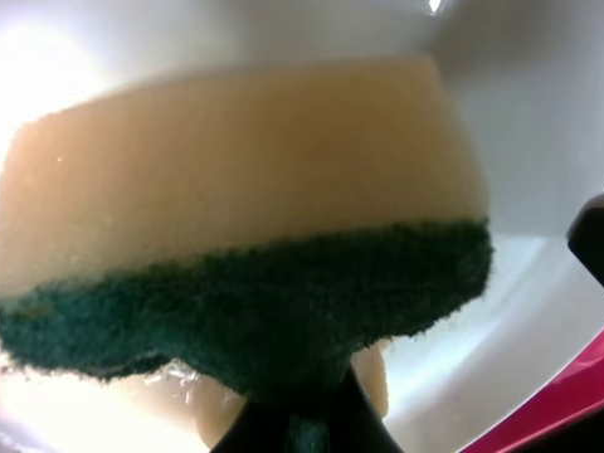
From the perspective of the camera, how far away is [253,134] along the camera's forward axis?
79 mm

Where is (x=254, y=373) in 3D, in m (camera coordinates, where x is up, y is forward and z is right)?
(-0.027, 0.075, -0.009)

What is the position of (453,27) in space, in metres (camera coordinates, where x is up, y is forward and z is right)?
(0.041, 0.082, 0.031)

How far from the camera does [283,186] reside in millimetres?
82

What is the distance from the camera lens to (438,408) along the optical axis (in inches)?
6.43

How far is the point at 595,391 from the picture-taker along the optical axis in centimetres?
20.9

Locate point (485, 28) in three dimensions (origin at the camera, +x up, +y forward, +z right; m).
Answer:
(0.041, 0.084, 0.038)

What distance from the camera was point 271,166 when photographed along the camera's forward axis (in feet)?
0.27

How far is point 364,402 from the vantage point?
0.07m

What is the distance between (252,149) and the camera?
0.08m

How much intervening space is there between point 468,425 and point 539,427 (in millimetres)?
59

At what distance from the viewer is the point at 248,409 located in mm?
67

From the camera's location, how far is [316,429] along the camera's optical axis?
0.07 metres
